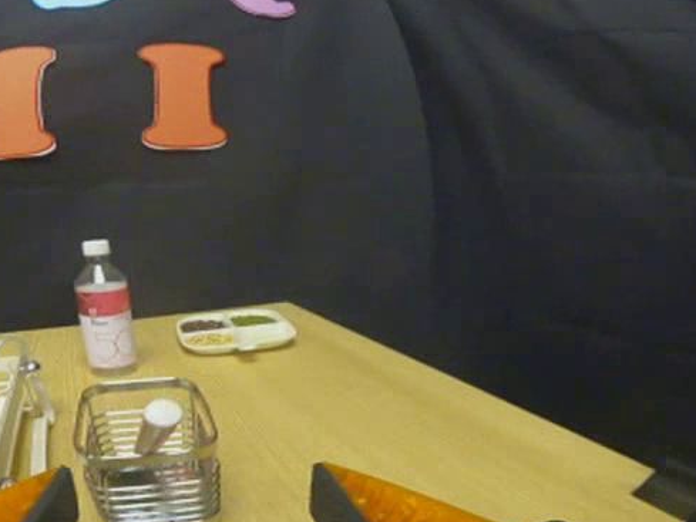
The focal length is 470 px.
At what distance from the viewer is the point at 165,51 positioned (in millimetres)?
704

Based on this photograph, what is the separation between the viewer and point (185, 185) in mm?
751

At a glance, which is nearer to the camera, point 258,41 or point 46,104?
point 46,104

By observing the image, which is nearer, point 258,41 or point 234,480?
point 234,480

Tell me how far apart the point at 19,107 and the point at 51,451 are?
641 mm

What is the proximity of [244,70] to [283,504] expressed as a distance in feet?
2.591

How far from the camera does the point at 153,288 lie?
74.3 cm

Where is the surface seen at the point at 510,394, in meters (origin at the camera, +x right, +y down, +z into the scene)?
(0.351, 0.286, 0.882)

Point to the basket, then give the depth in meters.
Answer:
(148, 484), 0.218 meters

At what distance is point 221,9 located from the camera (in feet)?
2.447

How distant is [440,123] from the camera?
924 mm

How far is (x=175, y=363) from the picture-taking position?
52.2 centimetres

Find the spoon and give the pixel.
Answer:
(157, 425)

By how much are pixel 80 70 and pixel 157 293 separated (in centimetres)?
47.5

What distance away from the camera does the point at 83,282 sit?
1.460 feet

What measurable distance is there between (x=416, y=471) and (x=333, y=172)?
66.3 cm

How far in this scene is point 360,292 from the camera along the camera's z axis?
0.929 meters

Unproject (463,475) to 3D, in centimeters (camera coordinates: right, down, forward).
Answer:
(10.1, 17.5, 31.4)

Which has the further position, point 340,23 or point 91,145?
point 340,23
